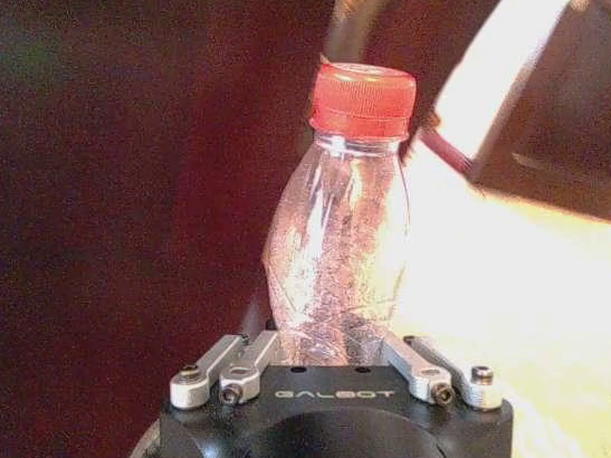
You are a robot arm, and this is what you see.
What's the camera depth reading for the spot at (117, 448)?
Answer: Roughly 516 mm.
What's the camera depth reading for the spot at (590, 215)?
Answer: Roughly 2030 mm.
What's the camera depth reading for the spot at (486, 311)?
Answer: Roughly 1108 mm.
What's the camera depth reading for the spot at (570, 17)?
Answer: Roughly 1620 mm.
What's the camera depth reading for the spot at (421, 311)?
Answer: Roughly 1030 mm.
What's the camera depth reading for the spot at (594, 41)?
Answer: Roughly 1668 mm.
Distance between the spot at (421, 311) and the spot at (594, 41) please
Answer: The distance is about 1388 mm.
So how far away from us is the spot at (557, 380) in this picture?
Answer: The camera is 947 mm from the spot at (557, 380).
